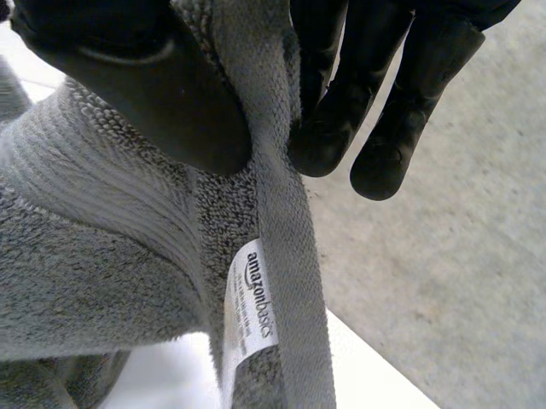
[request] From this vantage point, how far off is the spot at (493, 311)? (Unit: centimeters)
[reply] ~54.3cm
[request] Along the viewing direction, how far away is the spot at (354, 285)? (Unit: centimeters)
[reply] ~63.9cm
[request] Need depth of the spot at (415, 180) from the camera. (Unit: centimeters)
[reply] ~58.5cm
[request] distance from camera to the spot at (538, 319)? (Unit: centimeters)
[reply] ~51.8cm
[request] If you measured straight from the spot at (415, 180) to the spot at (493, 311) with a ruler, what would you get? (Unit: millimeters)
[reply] ~248mm
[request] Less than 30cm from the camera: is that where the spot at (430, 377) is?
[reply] Nope
